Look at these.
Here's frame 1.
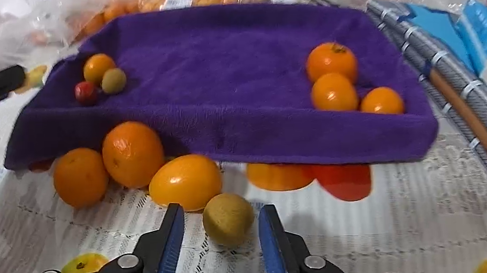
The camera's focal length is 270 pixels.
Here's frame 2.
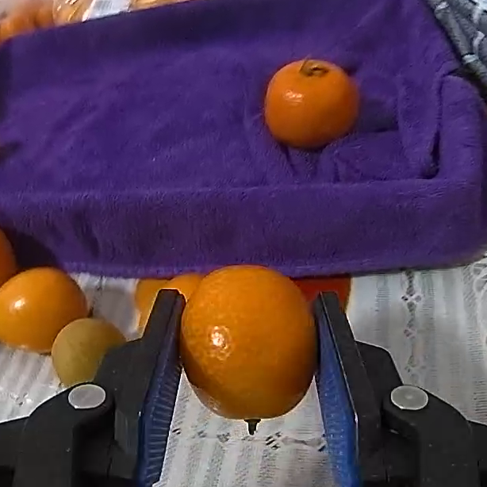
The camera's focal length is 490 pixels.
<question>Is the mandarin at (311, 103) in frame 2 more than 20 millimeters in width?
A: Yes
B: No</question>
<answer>A</answer>
